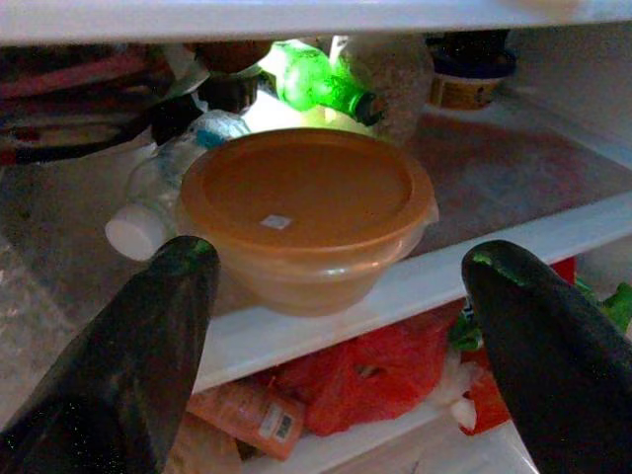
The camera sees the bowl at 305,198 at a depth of 21.7 cm.
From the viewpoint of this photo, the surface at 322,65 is 40.0 cm away.
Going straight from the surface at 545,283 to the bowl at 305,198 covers 15.3 cm.
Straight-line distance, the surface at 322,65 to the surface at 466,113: 18.2 cm.
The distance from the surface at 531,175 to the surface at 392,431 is 29.7 cm.
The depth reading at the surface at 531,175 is 38.5 cm.
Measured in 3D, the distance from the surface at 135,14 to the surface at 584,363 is 12.1 cm.
